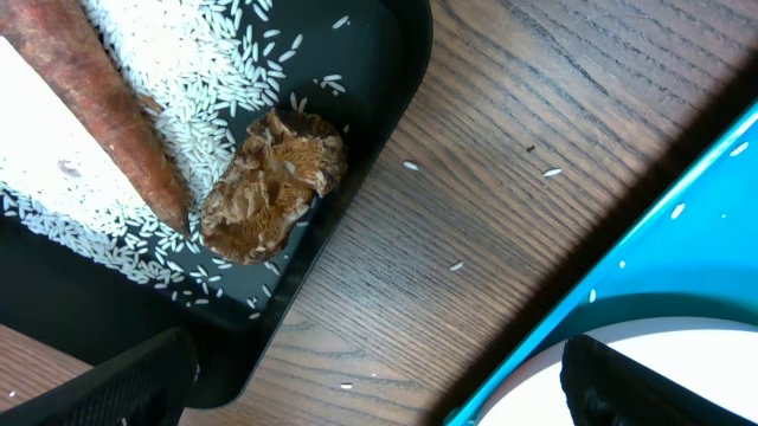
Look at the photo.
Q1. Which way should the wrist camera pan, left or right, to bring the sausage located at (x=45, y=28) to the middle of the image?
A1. left

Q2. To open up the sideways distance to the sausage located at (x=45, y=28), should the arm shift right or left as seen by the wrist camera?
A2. right

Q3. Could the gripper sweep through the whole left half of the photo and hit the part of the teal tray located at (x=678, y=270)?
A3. no

